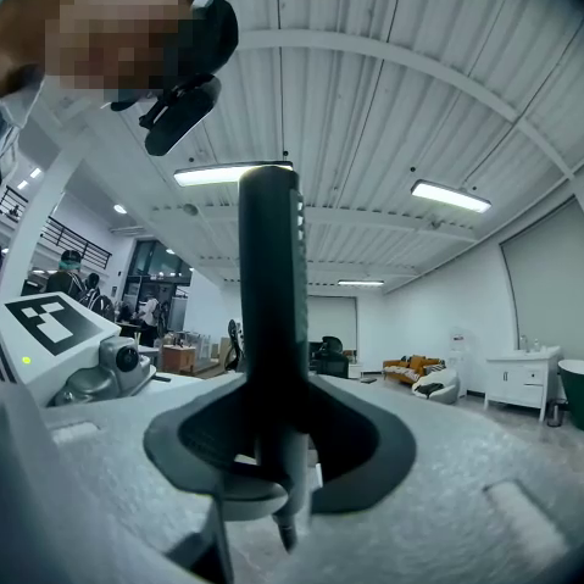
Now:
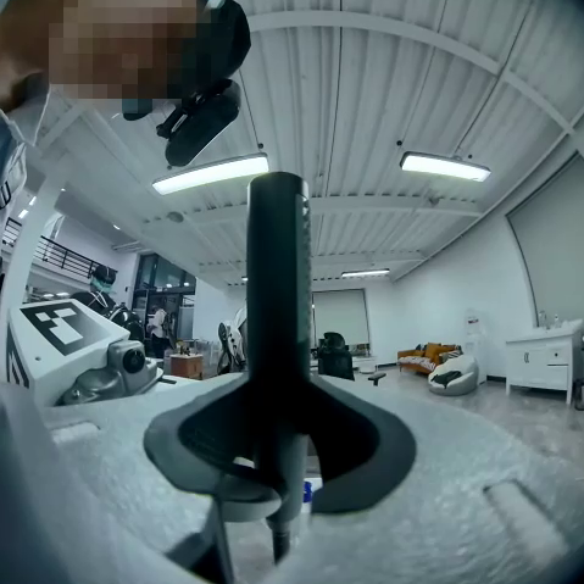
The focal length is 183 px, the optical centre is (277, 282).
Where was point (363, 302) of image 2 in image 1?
[355, 311]
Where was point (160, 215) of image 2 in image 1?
[171, 204]
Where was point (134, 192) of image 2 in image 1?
[150, 178]
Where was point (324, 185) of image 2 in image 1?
[337, 198]
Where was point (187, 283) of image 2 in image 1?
[181, 274]
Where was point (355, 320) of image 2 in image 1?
[345, 326]
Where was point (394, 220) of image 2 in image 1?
[395, 236]
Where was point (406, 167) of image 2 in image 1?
[416, 193]
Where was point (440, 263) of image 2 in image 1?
[432, 282]
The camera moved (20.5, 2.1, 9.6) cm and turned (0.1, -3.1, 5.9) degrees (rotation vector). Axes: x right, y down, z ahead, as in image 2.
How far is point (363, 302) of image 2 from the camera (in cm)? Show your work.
Match in image 1: (355, 311)
Lens distortion: small
With the camera's turn undone = (355, 311) rotated by (-0.1, 3.1, -5.9) degrees = (370, 303)
Disparity in x = 370 - 363 = 7 px, too small to triangulate
Depth by eye ~ 529.4 cm
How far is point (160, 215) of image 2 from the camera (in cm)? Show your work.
Match in image 1: (171, 204)
Lens distortion: too large to triangulate
Depth by eye ~ 255.0 cm
